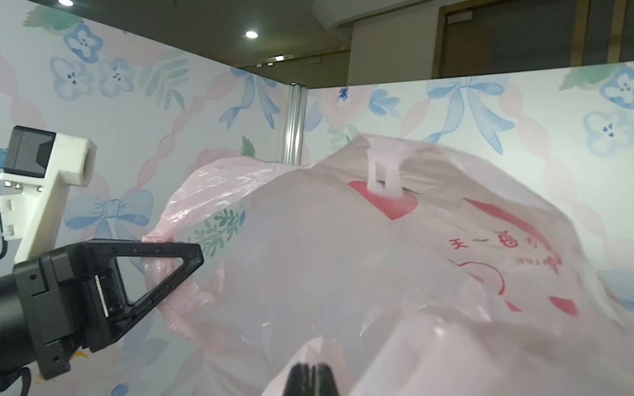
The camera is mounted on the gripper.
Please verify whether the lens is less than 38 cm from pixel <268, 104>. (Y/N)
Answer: N
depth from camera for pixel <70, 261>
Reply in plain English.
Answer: Judging by eye, pixel <70, 261> is 22.3 cm from the camera.
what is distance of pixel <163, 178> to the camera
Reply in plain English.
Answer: From the lens, pixel <163, 178> is about 68.9 cm away.
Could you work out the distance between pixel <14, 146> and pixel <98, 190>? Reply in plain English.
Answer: The Euclidean distance from pixel <14, 146> to pixel <98, 190> measures 41.3 cm.
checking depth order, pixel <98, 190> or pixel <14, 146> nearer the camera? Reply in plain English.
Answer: Between pixel <98, 190> and pixel <14, 146>, the lens is nearest to pixel <14, 146>.
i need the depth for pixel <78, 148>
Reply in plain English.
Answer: The distance from the camera to pixel <78, 148> comes out to 24.3 cm.
